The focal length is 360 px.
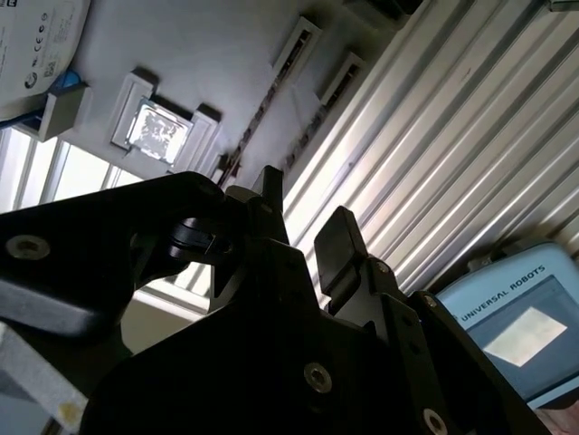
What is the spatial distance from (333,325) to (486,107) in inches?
9.78

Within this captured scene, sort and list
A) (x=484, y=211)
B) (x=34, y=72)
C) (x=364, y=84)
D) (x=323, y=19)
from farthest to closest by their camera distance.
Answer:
(x=484, y=211), (x=364, y=84), (x=323, y=19), (x=34, y=72)

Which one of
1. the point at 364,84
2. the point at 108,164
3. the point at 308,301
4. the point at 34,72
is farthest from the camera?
the point at 108,164

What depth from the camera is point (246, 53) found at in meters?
0.234

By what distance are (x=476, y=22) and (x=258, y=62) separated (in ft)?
0.483

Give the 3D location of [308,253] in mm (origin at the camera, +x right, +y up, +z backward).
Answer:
(18, -33, -325)

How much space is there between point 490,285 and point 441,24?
0.209 meters

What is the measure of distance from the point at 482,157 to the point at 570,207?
0.337ft

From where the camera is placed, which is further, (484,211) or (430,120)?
(484,211)

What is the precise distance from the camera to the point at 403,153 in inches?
11.00

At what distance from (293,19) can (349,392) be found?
0.224 meters

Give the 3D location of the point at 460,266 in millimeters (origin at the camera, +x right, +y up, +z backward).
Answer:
(163, -48, -338)

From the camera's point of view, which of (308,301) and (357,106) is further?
(357,106)

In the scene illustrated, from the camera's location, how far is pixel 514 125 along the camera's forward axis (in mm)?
271

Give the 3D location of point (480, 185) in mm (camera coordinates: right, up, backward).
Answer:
(160, 26, -295)

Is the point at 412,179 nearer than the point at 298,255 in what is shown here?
No

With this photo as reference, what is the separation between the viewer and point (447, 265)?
1.103ft

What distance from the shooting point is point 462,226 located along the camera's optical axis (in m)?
0.315

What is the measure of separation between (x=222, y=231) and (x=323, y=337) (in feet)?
0.163

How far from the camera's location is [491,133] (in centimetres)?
27.4

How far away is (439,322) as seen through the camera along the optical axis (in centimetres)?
10.2

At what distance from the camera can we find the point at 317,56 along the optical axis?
0.779 feet

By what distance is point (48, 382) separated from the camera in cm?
6.0
